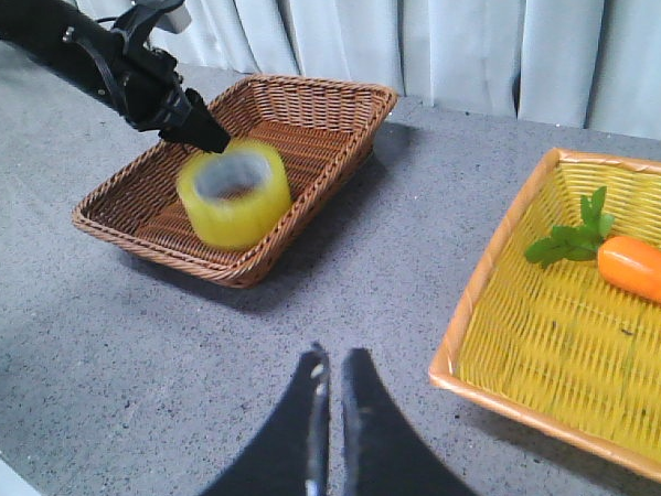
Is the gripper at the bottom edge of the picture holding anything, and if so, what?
No, the gripper at the bottom edge isn't holding anything.
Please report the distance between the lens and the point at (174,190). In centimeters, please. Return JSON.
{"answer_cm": 65.7}
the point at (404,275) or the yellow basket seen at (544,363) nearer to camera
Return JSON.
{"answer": "yellow basket seen at (544,363)"}
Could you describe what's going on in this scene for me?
Two baskets sit on a speckled grey surface in front of pale curtains. The brown woven one holds a yellow ring-shaped item with a black robotic arm reaching over it, while the yellow one with an orange rim contains a carrot-like object with leaves. Dark, blurry gripper fingers poke in from the bottom of the view.
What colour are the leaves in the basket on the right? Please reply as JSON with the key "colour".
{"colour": "green"}
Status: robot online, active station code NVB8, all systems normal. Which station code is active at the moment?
The active station code is NVB8.
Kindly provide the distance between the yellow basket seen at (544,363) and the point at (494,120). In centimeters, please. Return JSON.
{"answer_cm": 37.2}
